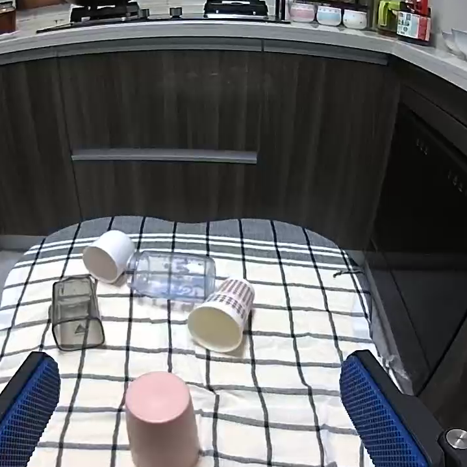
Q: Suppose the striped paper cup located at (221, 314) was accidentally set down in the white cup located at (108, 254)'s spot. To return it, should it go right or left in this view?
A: right
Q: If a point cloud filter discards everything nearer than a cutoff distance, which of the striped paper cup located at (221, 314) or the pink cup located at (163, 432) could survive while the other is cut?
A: the striped paper cup
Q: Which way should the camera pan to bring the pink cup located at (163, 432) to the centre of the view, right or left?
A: left
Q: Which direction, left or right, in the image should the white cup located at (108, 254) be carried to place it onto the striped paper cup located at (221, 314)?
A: right
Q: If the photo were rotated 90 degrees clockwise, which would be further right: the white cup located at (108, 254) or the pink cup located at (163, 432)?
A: the white cup
